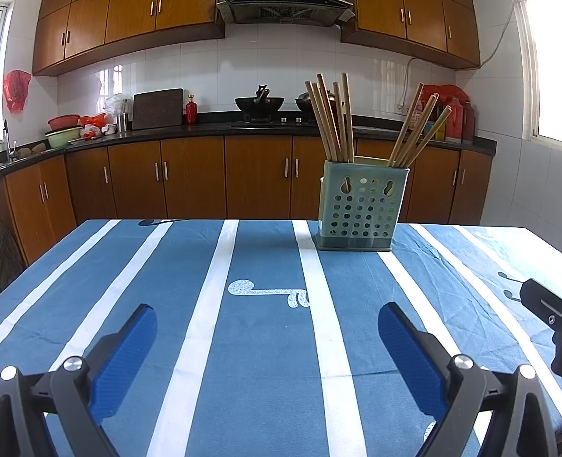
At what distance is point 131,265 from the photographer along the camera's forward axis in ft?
1.160

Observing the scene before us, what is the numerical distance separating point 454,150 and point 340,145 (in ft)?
5.290

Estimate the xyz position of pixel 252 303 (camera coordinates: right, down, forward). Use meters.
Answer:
(-0.032, 0.086, 0.299)

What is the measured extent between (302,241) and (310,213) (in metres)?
1.170

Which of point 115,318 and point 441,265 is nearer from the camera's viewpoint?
point 115,318

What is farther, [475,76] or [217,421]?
[475,76]

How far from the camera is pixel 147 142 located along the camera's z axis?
1.354 meters

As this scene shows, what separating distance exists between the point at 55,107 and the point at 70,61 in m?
0.576

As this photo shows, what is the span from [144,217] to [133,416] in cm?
159.1

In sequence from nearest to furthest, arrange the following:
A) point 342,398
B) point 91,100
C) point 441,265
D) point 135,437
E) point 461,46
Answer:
point 135,437 < point 342,398 < point 441,265 < point 461,46 < point 91,100

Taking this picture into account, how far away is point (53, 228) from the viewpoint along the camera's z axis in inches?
49.49

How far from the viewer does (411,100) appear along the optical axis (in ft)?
6.080

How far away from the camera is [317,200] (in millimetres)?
1573

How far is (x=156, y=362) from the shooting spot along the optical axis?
0.676ft

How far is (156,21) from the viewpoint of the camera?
121.1cm

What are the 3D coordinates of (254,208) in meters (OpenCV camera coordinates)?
(-0.154, -0.118, 1.568)

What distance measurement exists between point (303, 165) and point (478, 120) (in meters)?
1.551

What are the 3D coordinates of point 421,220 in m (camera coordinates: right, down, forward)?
(0.962, -0.059, 1.662)

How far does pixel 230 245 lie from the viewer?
0.426 m

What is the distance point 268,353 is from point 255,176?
52.37 inches

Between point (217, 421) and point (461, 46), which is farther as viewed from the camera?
point (461, 46)

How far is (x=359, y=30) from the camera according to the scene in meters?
1.350

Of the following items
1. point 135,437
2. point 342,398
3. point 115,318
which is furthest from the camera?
point 115,318
